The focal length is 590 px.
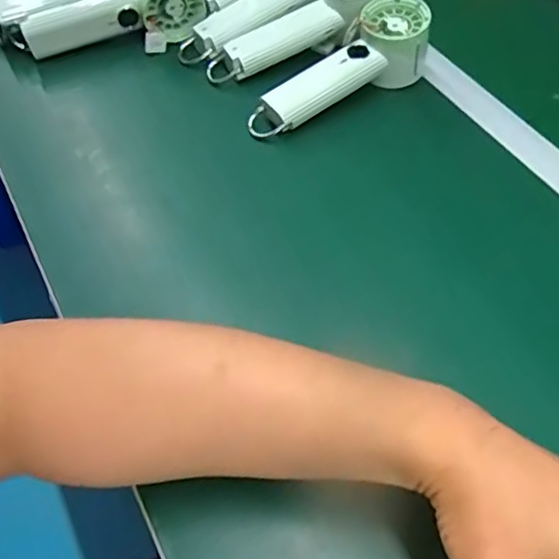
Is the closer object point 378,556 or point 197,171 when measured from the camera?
point 378,556

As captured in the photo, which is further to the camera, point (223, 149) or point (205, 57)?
point (205, 57)

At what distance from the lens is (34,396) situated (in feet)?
0.963

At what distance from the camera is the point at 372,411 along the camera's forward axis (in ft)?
0.943

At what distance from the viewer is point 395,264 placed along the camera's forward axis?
1.665ft

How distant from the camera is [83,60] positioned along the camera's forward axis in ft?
1.984

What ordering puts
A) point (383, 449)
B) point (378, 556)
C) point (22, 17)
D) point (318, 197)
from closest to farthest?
point (383, 449) → point (378, 556) → point (318, 197) → point (22, 17)

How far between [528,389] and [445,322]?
0.096m

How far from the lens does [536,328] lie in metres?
0.514

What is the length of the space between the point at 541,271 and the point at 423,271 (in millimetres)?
99

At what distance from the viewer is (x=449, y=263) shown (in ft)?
1.639

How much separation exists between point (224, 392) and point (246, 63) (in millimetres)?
389

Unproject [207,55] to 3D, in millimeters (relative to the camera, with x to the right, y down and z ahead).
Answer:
(-71, -223, 583)

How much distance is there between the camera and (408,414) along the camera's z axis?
28.9cm

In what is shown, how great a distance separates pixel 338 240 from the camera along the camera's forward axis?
1.688 feet

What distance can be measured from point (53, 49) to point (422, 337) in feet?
1.500

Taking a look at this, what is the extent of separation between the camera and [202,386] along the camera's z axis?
29.1 cm

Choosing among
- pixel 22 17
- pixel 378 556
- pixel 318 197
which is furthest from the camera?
pixel 22 17

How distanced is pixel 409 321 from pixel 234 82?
0.286m

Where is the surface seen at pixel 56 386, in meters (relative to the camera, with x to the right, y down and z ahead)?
(-0.108, 0.052, 0.293)

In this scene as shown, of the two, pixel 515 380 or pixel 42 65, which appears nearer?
pixel 515 380

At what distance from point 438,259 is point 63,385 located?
1.066ft

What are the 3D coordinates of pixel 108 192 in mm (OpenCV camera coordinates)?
(-143, -74, 499)
